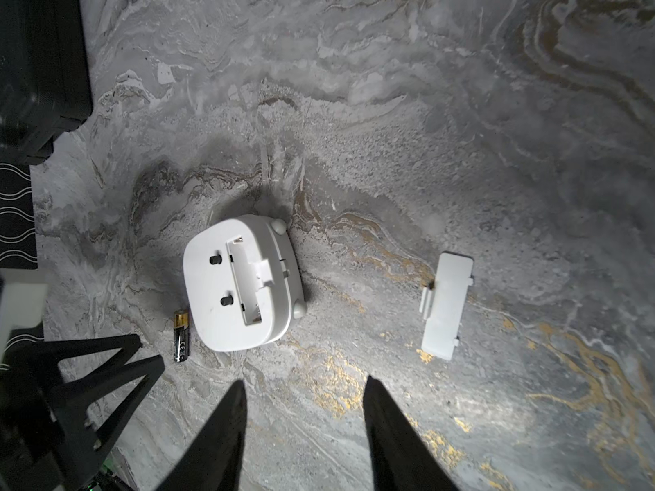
Q: Is pixel (450, 118) more than 13 inches from where the picture was taken? Answer yes or no.
A: no
Q: How far from the camera would you say pixel (579, 268) is? Roughly is fine.
A: ~6 inches
Q: Camera distance of pixel (16, 446)? Roughly is fine.
A: ~6 inches
Q: Where along the depth axis is pixel (371, 455), counting from the camera? Roughly is fine.
A: ~4 inches
Q: Which object has the greater depth, pixel (623, 325) or pixel (307, 175)?
A: pixel (307, 175)
Q: What's the camera's distance to pixel (326, 380)? Roughly is fine.
A: ~8 inches
